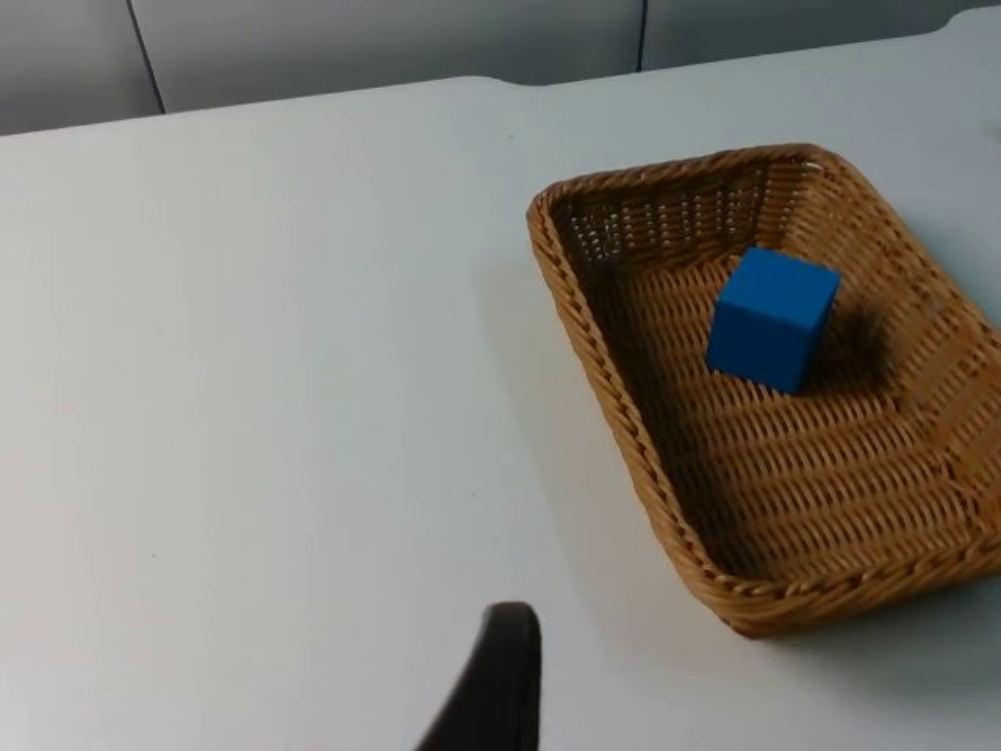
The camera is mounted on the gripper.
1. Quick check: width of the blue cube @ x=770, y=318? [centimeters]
Maybe 5.5 cm.
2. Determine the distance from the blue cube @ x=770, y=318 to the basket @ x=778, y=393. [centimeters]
~5.4 cm
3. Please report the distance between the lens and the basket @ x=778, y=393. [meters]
It's roughly 0.529 m from the lens.
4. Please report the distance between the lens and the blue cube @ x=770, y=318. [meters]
0.495 m or so.
